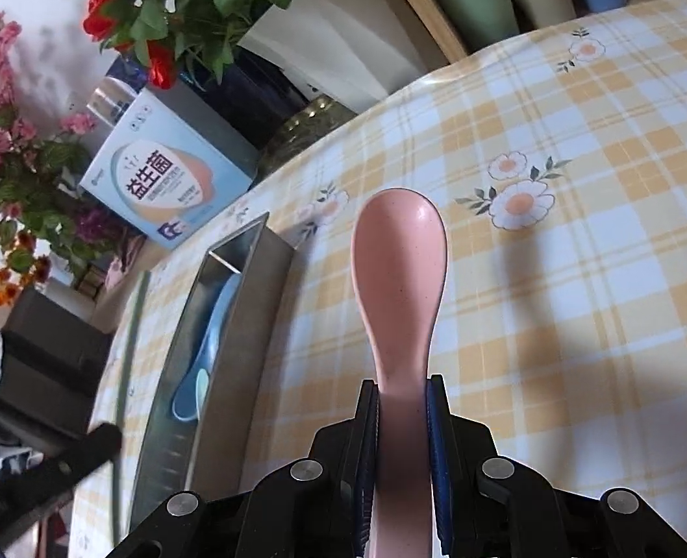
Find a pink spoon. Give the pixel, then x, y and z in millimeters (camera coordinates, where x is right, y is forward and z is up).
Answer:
[398, 283], at (19, 141, -1)

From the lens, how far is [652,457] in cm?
10.2

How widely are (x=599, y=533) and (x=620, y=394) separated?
92 mm

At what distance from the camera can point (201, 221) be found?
0.671 m

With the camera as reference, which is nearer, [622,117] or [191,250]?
[622,117]

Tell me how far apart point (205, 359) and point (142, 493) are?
4.92 inches

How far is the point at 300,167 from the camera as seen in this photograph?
43.9cm

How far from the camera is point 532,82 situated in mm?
264

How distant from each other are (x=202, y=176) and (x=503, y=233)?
515 millimetres

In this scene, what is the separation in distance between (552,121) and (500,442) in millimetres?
209

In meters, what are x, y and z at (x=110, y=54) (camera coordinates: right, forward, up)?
(-0.543, 0.688, 0.503)

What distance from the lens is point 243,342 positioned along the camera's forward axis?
0.273 m

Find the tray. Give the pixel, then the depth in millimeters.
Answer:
[252, 283], 293 millimeters

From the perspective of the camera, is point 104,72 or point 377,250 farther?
point 104,72

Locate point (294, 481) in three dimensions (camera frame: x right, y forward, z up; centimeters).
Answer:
(-1.1, 7.4, -4.1)

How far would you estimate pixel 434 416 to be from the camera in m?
0.095

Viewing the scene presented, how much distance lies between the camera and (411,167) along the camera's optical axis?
30.1 cm

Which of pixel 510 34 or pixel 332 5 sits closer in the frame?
pixel 332 5

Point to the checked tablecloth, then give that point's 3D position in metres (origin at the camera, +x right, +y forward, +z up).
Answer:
[667,257], at (0.143, 0.136, 0.012)

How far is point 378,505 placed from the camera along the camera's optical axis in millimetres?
93
